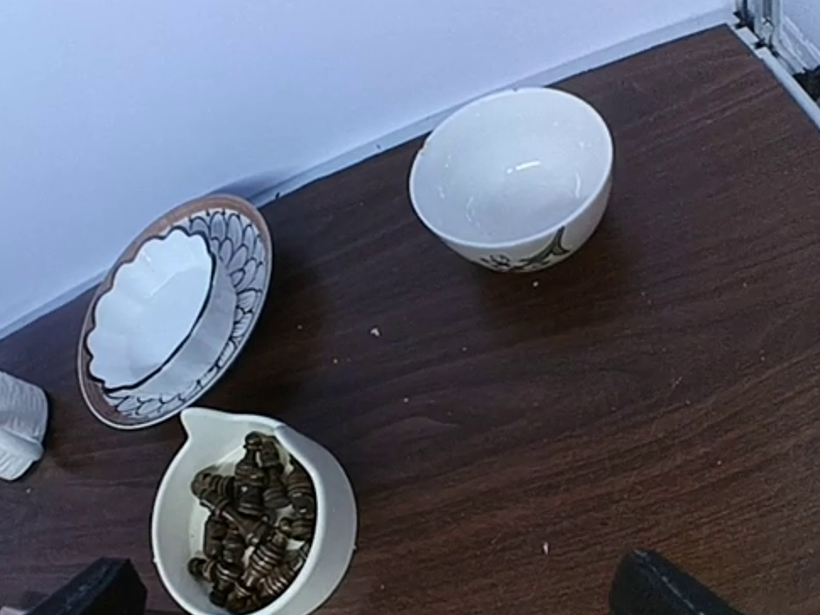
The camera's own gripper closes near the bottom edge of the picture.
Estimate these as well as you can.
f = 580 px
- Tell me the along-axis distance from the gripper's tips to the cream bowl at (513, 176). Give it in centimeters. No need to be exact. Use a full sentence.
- Counting only the direction the gripper points, the cream bowl at (513, 176) is ahead of the jaw tips by 28 cm.
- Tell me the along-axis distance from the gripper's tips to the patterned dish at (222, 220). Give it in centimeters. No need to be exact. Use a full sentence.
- Counting only the direction the gripper points, the patterned dish at (222, 220) is ahead of the jaw tips by 37 cm.
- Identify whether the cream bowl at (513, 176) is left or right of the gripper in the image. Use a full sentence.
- To center on the cream bowl at (513, 176), the arm must translate right.
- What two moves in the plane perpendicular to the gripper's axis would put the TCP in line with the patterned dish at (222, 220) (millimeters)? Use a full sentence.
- To line the gripper up with the patterned dish at (222, 220) in its own frame, it should move 120 mm to the left and 41 mm down.
